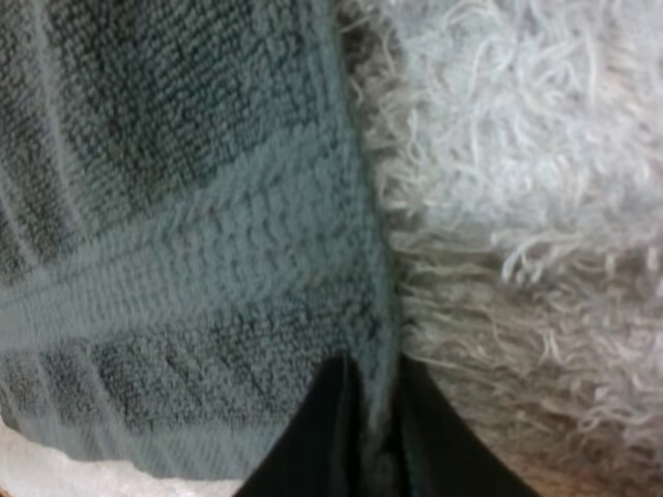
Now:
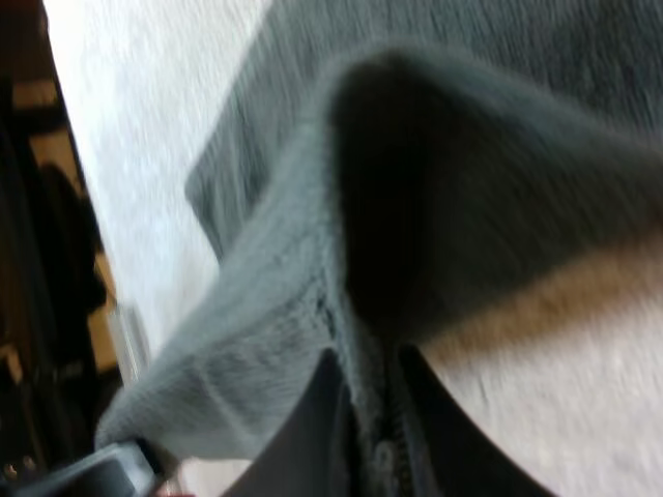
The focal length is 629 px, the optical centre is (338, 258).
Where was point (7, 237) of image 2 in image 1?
out of view
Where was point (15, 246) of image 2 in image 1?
out of view
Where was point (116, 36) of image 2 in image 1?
out of view
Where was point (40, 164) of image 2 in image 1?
out of view
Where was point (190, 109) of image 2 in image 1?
out of view
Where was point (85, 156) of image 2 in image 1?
out of view
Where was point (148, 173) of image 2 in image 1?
out of view
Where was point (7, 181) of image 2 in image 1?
out of view
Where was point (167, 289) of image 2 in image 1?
out of view
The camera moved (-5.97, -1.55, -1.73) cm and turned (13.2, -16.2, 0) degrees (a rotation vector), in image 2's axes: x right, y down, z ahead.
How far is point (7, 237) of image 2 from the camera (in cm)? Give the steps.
Same point in image 1: out of view, so can't triangulate
Estimated depth: about 121.3 cm
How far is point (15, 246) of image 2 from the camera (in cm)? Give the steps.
Same point in image 1: out of view, so can't triangulate
Estimated depth: about 120.6 cm
